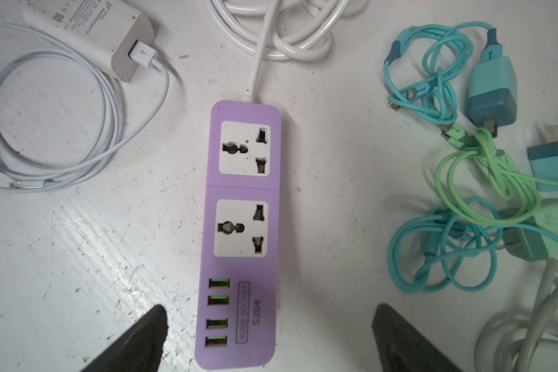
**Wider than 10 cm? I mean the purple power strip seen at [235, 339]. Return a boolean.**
False

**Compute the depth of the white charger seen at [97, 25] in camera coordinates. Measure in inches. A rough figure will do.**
6 in or so.

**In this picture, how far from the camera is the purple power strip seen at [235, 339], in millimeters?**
I'd say 134 mm.

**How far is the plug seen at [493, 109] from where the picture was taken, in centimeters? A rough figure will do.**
19 cm, roughly.

